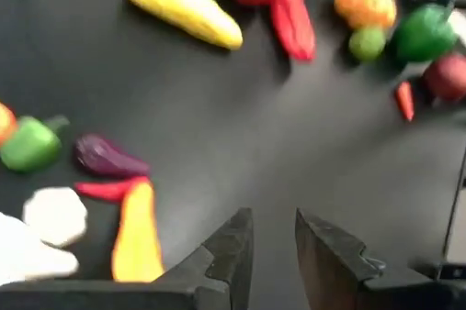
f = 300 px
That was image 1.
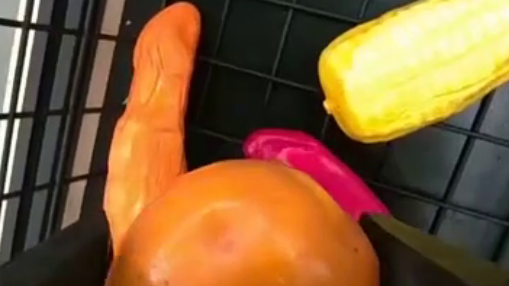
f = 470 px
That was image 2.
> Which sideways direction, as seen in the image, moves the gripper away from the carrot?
right
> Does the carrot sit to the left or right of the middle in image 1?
right
